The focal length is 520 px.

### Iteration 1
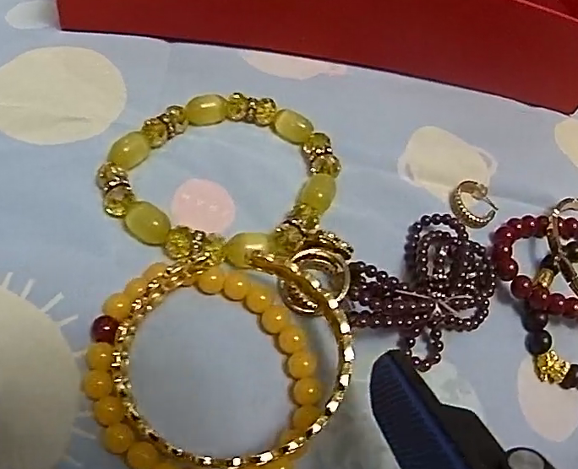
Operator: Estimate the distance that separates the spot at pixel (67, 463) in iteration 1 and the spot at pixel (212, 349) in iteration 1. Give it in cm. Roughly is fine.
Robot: 5

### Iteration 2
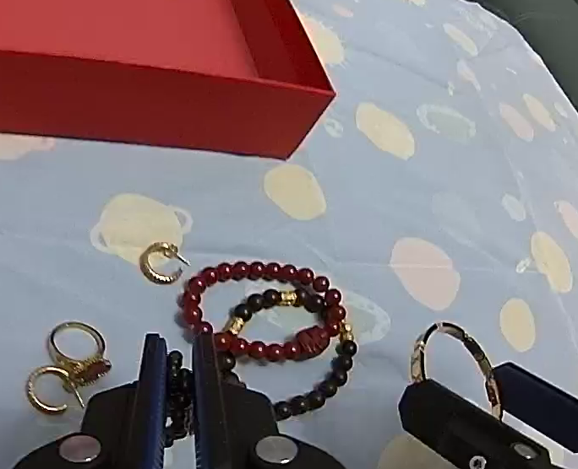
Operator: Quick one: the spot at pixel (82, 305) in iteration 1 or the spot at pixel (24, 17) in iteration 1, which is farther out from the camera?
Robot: spot at pixel (24, 17) in iteration 1
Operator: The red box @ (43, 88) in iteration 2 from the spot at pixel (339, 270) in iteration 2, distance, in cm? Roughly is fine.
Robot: 16
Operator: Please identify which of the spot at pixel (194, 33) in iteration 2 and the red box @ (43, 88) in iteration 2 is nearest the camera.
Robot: red box @ (43, 88) in iteration 2
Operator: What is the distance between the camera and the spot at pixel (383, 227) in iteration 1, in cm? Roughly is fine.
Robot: 17
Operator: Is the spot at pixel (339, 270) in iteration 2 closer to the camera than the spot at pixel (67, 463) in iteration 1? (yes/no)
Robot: No.
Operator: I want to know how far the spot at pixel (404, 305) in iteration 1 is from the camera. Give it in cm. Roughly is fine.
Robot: 14
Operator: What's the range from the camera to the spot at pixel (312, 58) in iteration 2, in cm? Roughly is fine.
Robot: 26
